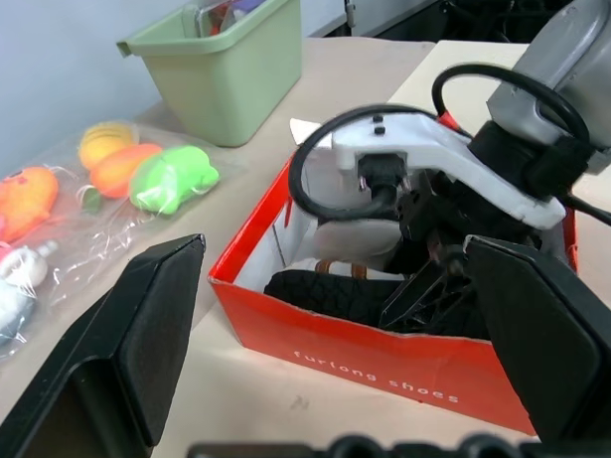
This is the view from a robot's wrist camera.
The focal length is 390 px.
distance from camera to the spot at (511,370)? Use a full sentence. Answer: From the look of it, the spot at (511,370) is 8.2 cm from the camera.
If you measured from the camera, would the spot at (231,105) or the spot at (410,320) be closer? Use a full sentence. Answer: In this photo, of the spot at (231,105) and the spot at (410,320), the one closer to the camera is the spot at (410,320).
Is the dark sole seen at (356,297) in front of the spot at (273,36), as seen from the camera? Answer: yes
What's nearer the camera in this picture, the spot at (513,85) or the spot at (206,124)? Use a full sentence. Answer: Of the two, the spot at (513,85) and the spot at (206,124), the one nearest the camera is the spot at (513,85).
